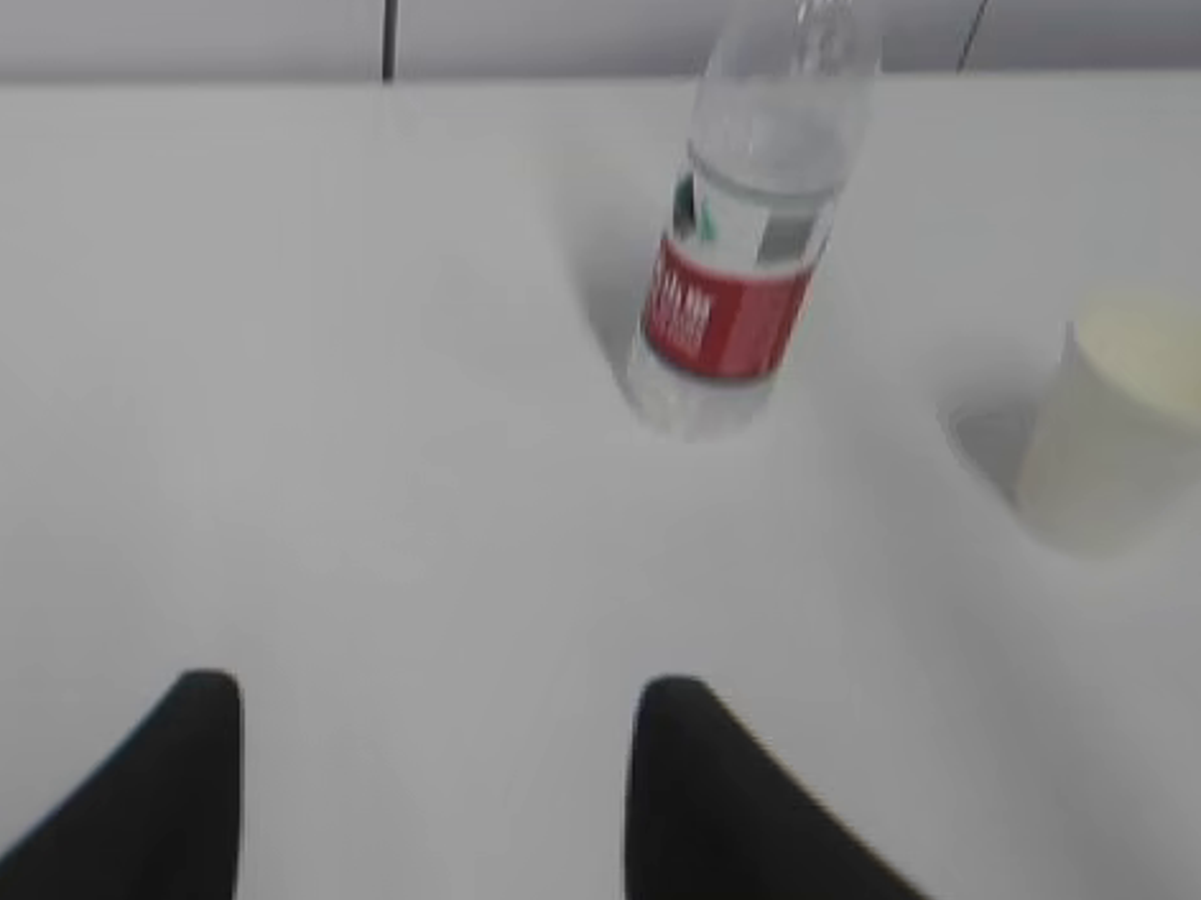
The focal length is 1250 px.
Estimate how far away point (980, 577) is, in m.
0.484
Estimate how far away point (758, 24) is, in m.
0.433
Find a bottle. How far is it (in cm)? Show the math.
Location: (778, 118)
Endpoints: (691, 130), (846, 181)
Size in pixels = √((846 - 691)² + (181 - 130)²) = 163 px
True size ≈ 5.8 cm
Depth = focal length · true size / size in pixels = 1250 · 5.8 / 163 = 44.5 cm
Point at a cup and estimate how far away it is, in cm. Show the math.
Location: (1143, 404)
Endpoints: (1094, 557), (1180, 301)
Size in pixels = √((1180 - 1094)² + (557 - 301)²) = 270 px
True size ≈ 10.3 cm
Depth = focal length · true size / size in pixels = 1250 · 10.3 / 270 = 47.7 cm
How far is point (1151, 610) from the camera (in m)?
0.478
